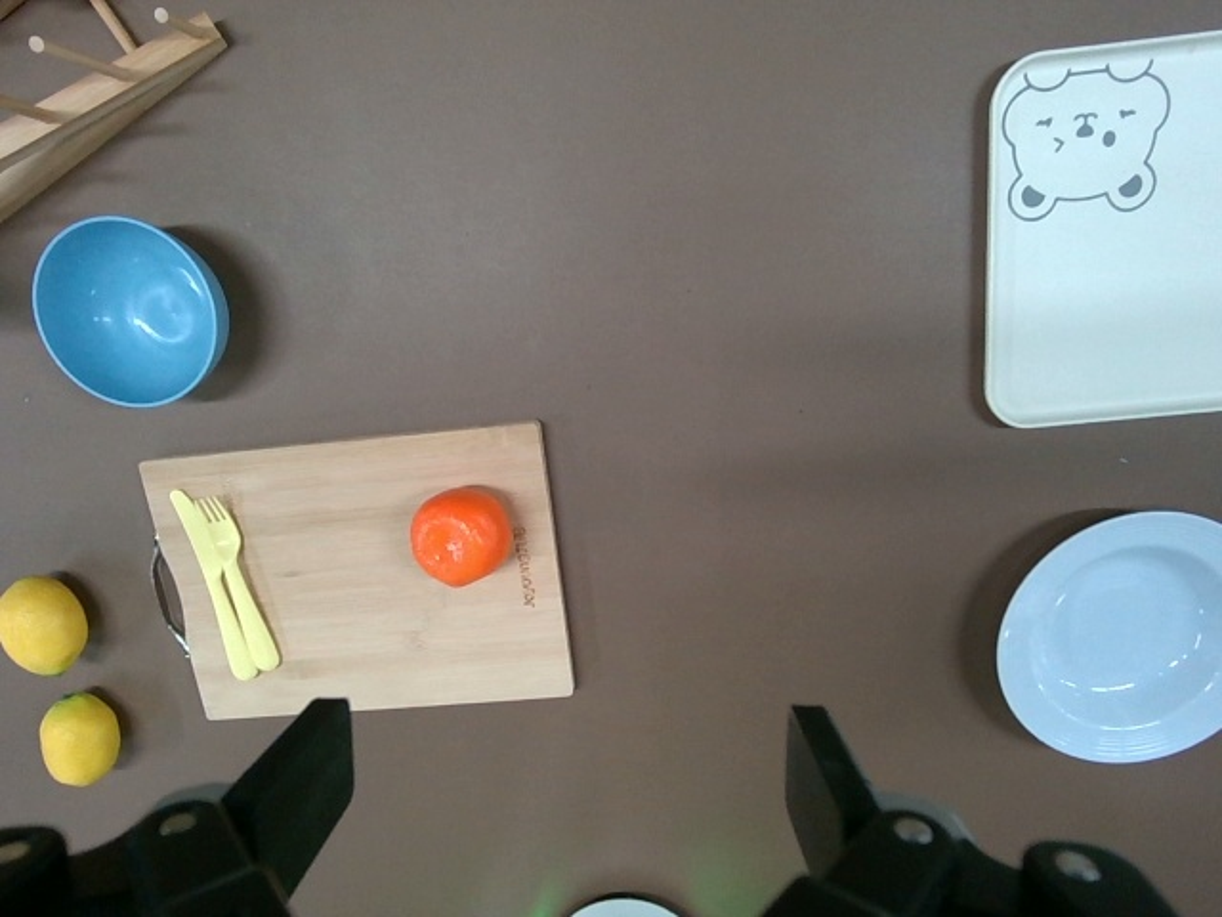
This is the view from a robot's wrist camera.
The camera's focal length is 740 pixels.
Does the orange at (461, 526) stretch wider than 20 cm? no
Check which of the plate at (1110, 644) and the orange at (461, 526) is farther from the camera. the plate
Measure the orange at (461, 526) to the plate at (1110, 644), straight line. (Unit: centimeters) 54.1 cm
